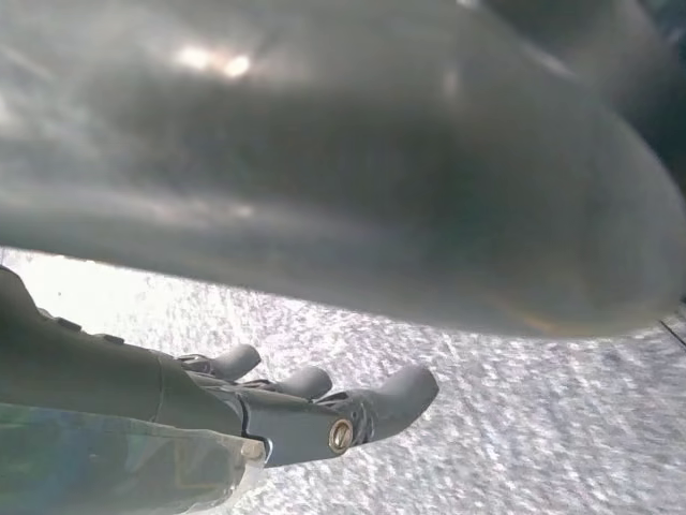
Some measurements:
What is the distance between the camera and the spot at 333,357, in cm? Its depth is about 75.4 centimeters.
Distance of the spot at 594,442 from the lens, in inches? Approximately 20.2 inches.
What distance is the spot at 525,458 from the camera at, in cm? 54.6 centimeters, roughly.
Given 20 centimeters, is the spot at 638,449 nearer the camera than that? no
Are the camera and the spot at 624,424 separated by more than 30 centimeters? yes
